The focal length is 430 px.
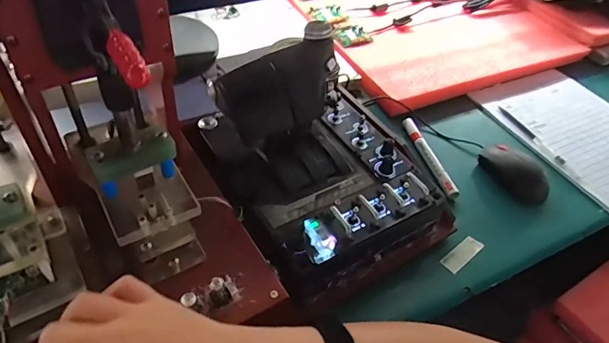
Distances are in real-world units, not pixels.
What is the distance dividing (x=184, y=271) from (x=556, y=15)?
800 millimetres

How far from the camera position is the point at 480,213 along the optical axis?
535 millimetres

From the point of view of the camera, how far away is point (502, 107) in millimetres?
661

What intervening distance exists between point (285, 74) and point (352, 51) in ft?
0.962

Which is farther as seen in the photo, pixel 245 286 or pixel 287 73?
pixel 287 73

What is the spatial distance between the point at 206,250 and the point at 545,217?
422 mm

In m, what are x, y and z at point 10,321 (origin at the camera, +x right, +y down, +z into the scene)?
(-0.197, 0.100, 0.290)

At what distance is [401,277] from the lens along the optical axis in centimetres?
47.8

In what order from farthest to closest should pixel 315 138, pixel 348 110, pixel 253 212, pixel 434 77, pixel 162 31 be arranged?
pixel 434 77, pixel 348 110, pixel 315 138, pixel 253 212, pixel 162 31

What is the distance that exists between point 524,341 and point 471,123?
1.019ft

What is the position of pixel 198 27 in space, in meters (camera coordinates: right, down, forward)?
(-0.170, -0.229, 0.695)

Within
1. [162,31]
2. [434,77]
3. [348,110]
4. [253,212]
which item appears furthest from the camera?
[434,77]

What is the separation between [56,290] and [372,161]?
32.0 centimetres

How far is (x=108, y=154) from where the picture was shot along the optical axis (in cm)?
32.2

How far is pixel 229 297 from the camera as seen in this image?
1.125ft

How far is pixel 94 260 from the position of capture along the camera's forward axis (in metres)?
0.354

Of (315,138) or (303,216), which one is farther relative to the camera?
(315,138)

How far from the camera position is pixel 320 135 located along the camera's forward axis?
1.590 feet

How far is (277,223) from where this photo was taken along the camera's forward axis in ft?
1.348

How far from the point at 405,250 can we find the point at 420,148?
17.2cm

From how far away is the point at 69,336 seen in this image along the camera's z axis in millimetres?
255

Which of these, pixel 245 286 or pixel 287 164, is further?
pixel 287 164

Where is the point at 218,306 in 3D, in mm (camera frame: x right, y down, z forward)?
(-67, 105, 338)
